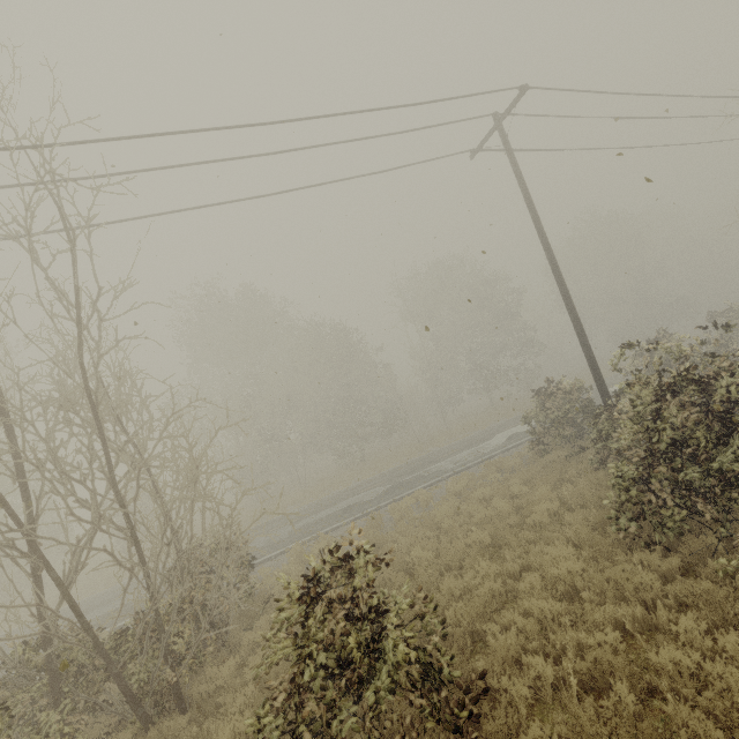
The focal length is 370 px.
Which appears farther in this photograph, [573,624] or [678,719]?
[573,624]

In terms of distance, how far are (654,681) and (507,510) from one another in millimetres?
5957

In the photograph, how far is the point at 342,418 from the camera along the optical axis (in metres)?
29.7

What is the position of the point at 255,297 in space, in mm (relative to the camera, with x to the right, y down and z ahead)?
(-9129, -5792, 29656)

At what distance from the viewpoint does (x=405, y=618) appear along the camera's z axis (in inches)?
277

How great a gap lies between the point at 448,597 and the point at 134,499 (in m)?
6.79

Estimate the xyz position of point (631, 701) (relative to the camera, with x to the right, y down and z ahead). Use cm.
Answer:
(301, 382, 425)

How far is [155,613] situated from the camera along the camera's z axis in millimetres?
7250

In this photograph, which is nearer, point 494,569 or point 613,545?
point 613,545

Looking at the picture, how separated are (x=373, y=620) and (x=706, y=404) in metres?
7.37

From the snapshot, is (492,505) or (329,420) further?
(329,420)

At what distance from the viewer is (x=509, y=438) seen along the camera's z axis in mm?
20656

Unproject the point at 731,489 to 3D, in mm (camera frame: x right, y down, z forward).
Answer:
(6123, 2021, 6250)

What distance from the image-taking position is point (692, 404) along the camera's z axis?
21.7 ft

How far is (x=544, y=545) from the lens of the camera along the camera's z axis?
27.7ft

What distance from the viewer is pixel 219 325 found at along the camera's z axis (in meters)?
31.2

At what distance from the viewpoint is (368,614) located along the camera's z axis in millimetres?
5125

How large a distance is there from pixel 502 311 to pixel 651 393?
91.0ft

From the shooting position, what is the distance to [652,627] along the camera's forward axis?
5570 millimetres

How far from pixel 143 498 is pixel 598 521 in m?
27.8

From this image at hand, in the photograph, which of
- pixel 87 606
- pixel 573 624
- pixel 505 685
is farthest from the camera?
pixel 87 606

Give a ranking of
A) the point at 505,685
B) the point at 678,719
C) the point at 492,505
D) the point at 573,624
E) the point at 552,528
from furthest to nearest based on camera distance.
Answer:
the point at 492,505, the point at 552,528, the point at 573,624, the point at 505,685, the point at 678,719
